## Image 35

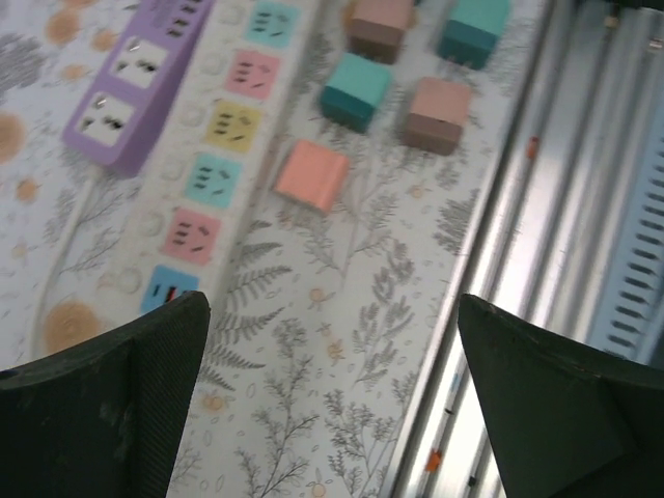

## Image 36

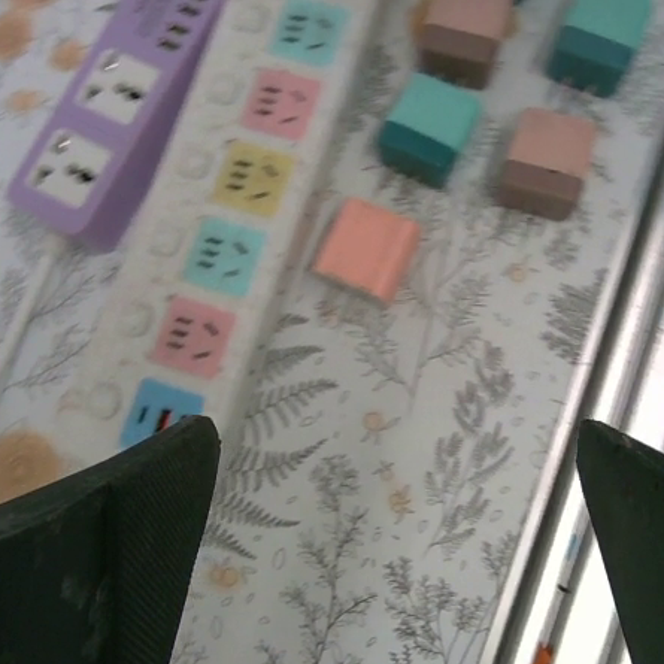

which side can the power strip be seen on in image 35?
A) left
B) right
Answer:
A
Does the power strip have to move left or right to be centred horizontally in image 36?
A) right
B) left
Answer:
A
